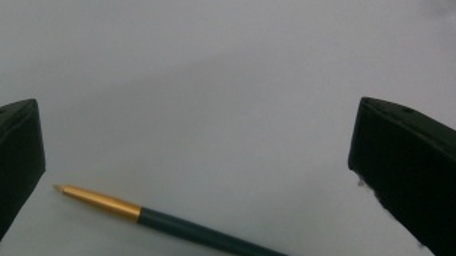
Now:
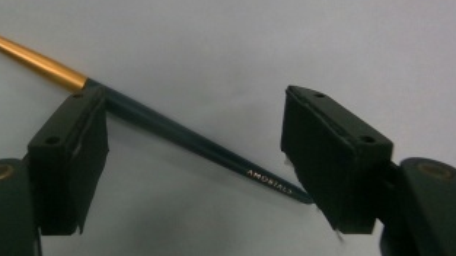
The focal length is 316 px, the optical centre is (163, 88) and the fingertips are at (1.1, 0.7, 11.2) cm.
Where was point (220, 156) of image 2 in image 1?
[261, 254]
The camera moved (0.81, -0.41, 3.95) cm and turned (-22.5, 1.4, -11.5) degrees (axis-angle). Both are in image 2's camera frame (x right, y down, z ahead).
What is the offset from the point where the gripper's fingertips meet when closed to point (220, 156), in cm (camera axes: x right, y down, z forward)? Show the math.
Same point in image 1: (261, 254)
Lens distortion: small
Corrected for the turn = (261, 254) rotated by (22.5, -1.4, 11.5) degrees = (222, 130)
Parallax in y = 130 - 156 = -26 px
Pixels from centre = 130 - 88 = 42 px
Depth = (focal length · move down - pixels from centre · move ahead) / parallax = (316 · (-0.41) - 42 · 3.95) / (-26) = (-129.56 - 165.9) / (-26) = -295.46 / (-26) = 11.4 cm
Right of the camera = (x - centre x) · depth / focal length = (220 - 163) · 11.4 / 316 = 2.1 cm
Down from the camera = (y - centre y) · depth / focal length = (156 - 88) · 11.4 / 316 = 2.5 cm
From the fingertips = (right, down, depth) - fingertips = (2.1, 2.5, 11.4) - (1.1, 0.7, 11.2) = (1.0, 1.8, 0.2) cm
Between the fingers? maybe
